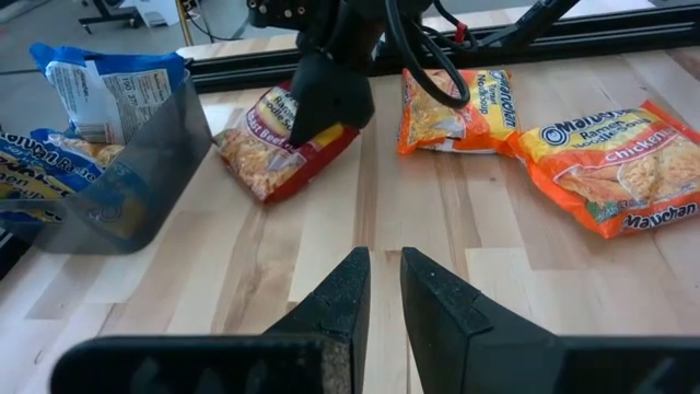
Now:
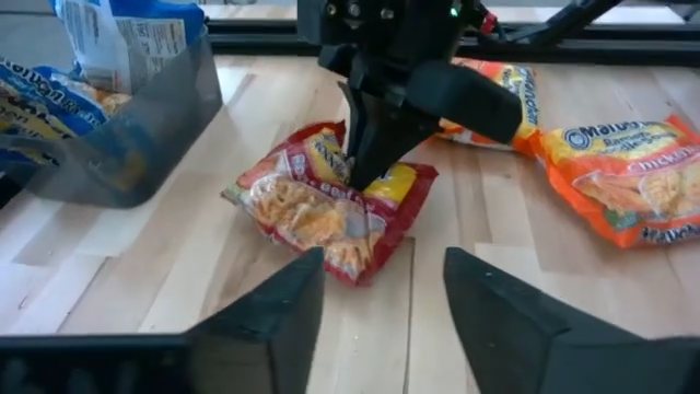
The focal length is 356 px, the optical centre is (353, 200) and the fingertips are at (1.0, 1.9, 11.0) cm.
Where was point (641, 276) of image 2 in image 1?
[631, 264]
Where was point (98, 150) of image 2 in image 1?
[97, 201]
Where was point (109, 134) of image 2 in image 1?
[106, 184]
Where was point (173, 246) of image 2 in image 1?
[175, 287]
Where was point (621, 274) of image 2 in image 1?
[612, 264]
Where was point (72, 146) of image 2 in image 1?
[72, 201]
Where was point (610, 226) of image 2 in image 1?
[593, 218]
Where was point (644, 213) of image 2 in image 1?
[625, 202]
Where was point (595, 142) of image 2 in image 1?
[572, 137]
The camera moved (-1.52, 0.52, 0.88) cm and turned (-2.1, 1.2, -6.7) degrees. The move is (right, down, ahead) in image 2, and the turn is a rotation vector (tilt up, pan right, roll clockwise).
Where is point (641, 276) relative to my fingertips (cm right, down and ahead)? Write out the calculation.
Match in image 1: (631, 264)
Lens distortion: small
Corrected for the turn = (631, 264) rotated by (2.1, -1.2, 6.7) degrees = (609, 281)
Shift in x = 609 - 641 = -32 px
Pixels from centre = 609 - 353 = 256 px
Depth = (focal length * move right - pixels from centre * move ahead) / shift = (356 * (-1.52) - 256 * 0.88) / (-32) = (-541.12 - 225.28) / (-32) = -766.4 / (-32) = 23.9 cm
Right of the camera ≈ 19.7 cm
Down from the camera ≈ 5.2 cm
From the fingertips = (right, down, depth) - fingertips = (19.7, 5.2, 23.9) - (1.0, 1.9, 11.0) = (18.7, 3.3, 12.9) cm
Between the fingers? no
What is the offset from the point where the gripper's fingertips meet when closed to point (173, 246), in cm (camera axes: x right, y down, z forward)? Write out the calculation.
Match in image 1: (175, 287)
Lens distortion: small
Corrected for the turn = (175, 287) rotated by (2.1, -1.2, 6.7) degrees = (159, 252)
Shift in x = 159 - 173 = -14 px
Pixels from centre = 159 - 353 = -194 px
Depth = (focal length * move right - pixels from centre * move ahead) / shift = (356 * (-1.52) - (-194) * 0.88) / (-14) = (-541.12 - (-170.72)) / (-14) = -370.4 / (-14) = 26.5 cm
Right of the camera ≈ -13.6 cm
Down from the camera ≈ 3.5 cm
From the fingertips = (right, down, depth) - fingertips = (-13.6, 3.5, 26.5) - (1.0, 1.9, 11.0) = (-14.6, 1.6, 15.5) cm
Between the fingers? no
